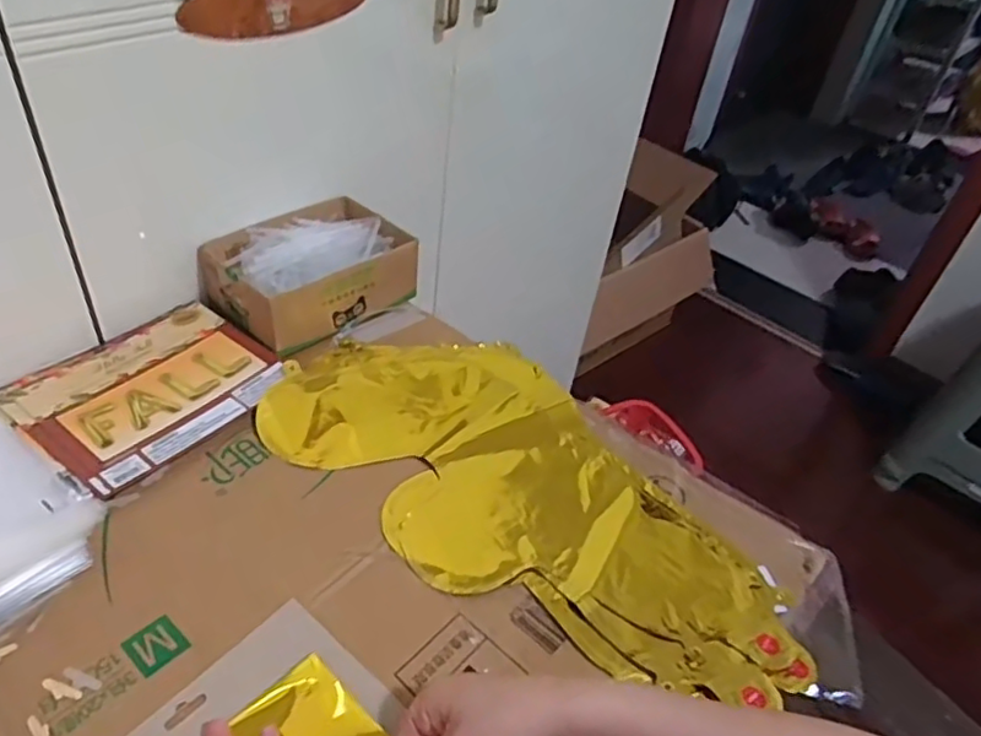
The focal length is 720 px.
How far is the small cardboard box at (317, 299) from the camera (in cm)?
73.2
